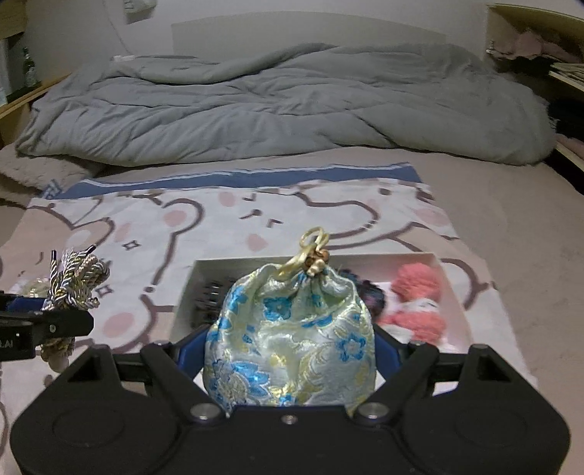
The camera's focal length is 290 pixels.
**Question:** Identify whichever of the pink fluffy toy at (417,299) and the point at (302,82) lies farther from the camera.
**Answer:** the point at (302,82)

**Question:** Identify whichever of the silky drawstring pouch at (290,337) and the point at (236,452) lies farther from the camera.
**Answer:** the silky drawstring pouch at (290,337)

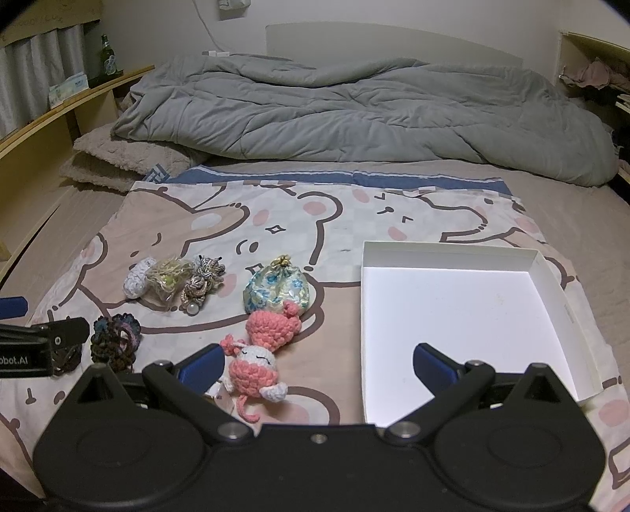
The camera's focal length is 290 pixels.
**Question:** Identify whichever of the pink toy at (262,351) and the point at (434,50) lies farther from the camera.
**Answer:** the point at (434,50)

**Question:** Identify whichever of the point at (542,356) and the point at (436,261) lies farther from the camera.
**Answer:** the point at (436,261)

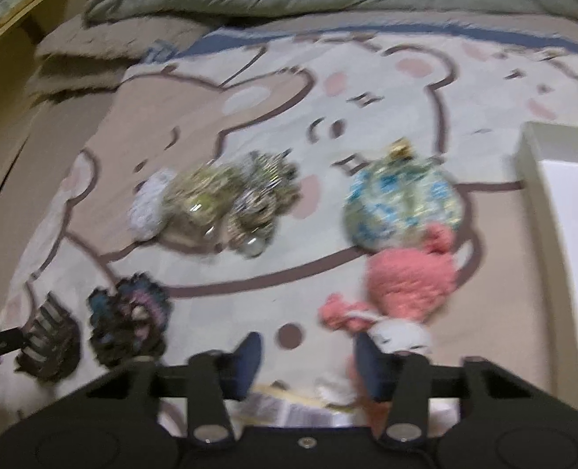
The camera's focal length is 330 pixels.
**Question:** Identify whichever of the point at (90,185) and the floral pouch at (400,203) lies farther from the camera.
**Answer:** the point at (90,185)

**Question:** Identify whichever of the scrunchie at (126,322) and the paper tag at (285,406) lies farther from the camera.
**Answer:** the scrunchie

